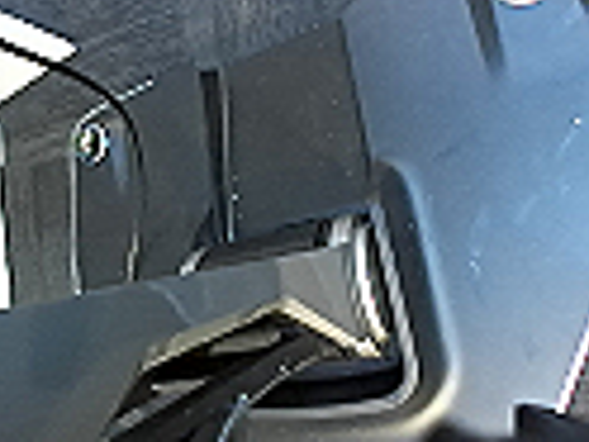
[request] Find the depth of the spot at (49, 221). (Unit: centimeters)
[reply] 96.5
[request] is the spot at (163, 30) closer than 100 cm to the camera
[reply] Yes
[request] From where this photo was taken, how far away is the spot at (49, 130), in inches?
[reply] 37.3
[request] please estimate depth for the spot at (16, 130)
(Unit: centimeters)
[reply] 98.9
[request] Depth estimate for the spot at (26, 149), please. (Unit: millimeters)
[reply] 980
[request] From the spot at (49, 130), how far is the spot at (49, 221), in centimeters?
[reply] 20.3
